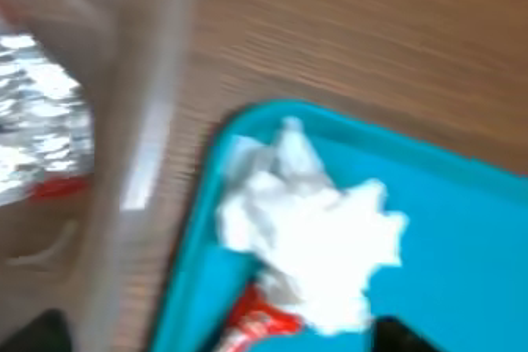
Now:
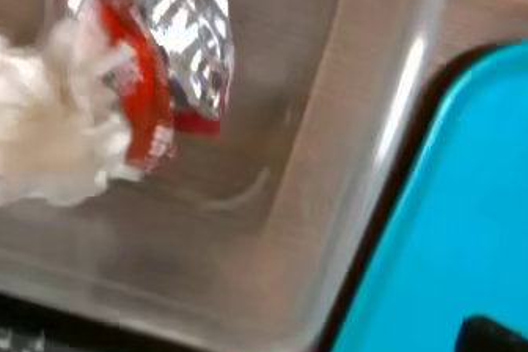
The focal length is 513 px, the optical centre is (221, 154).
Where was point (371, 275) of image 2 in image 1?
[173, 307]
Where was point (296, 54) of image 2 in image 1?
[92, 118]
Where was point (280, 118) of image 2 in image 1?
[82, 175]
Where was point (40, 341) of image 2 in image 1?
out of view
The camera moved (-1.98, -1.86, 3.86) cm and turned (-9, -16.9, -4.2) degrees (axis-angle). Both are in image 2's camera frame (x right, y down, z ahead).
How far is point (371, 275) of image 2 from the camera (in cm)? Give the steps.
Same point in image 1: (173, 307)
Lens distortion: small
With the camera's turn undone = (173, 307) rotated by (9, 16.9, 4.2) degrees = (317, 225)
Parallax in x = 317 - 371 = -54 px
Pixels from centre = 317 - 221 = 96 px
Depth = (focal length * move right - pixels from centre * move ahead) / parallax = (513 * (-1.98) - 96 * 3.86) / (-54) = (-1015.74 - 370.56) / (-54) = -1386.3 / (-54) = 25.7 cm
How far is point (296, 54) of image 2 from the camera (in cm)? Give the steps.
Same point in image 1: (92, 118)
Lens distortion: small
With the camera's turn undone = (92, 118) rotated by (9, 16.9, 4.2) degrees = (251, 33)
Parallax in x = 251 - 296 = -45 px
Pixels from centre = 251 - 221 = 30 px
Depth = (focal length * move right - pixels from centre * move ahead) / parallax = (513 * (-1.98) - 30 * 3.86) / (-45) = (-1015.74 - 115.8) / (-45) = -1131.54 / (-45) = 25.1 cm
